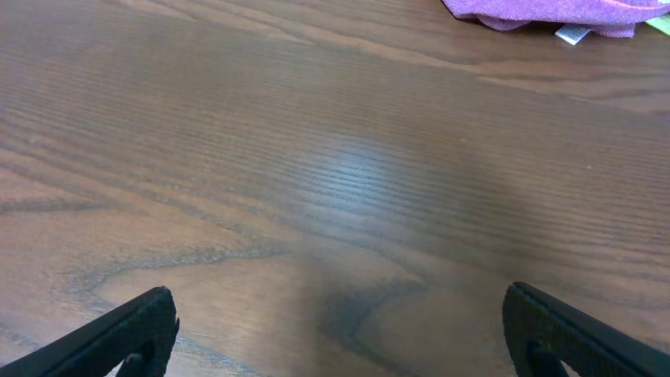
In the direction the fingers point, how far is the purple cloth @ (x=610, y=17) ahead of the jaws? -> The purple cloth @ (x=610, y=17): 243 millimeters.
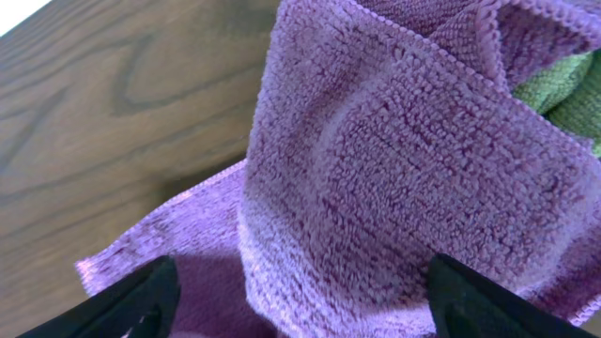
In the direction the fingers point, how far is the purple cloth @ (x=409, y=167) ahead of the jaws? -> The purple cloth @ (x=409, y=167): 16 millimeters.
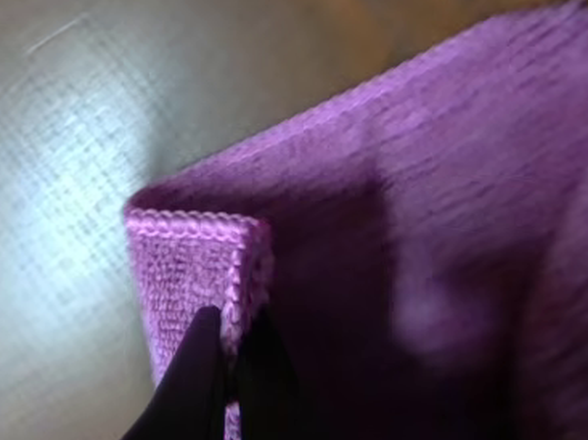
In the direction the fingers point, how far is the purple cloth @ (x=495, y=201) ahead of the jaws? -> The purple cloth @ (x=495, y=201): 19 millimeters.
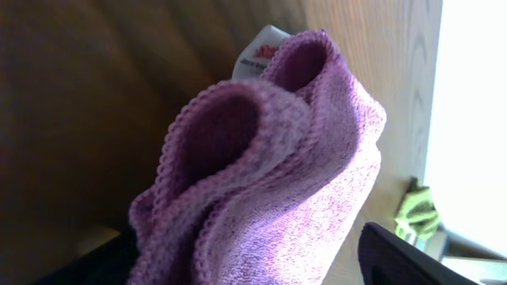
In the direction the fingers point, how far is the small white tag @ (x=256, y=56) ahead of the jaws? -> The small white tag @ (x=256, y=56): 40 millimeters.
